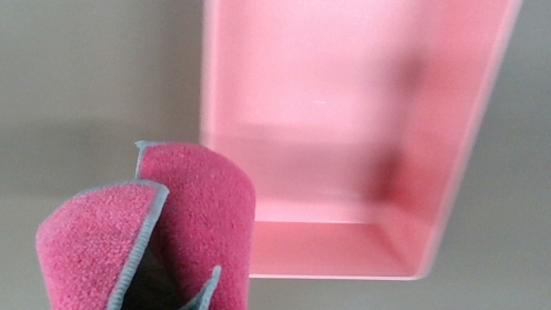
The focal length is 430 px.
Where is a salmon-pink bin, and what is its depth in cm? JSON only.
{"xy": [353, 47], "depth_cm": 44.0}
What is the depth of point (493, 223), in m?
0.55
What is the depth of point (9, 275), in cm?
56.3
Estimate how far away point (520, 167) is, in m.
0.51
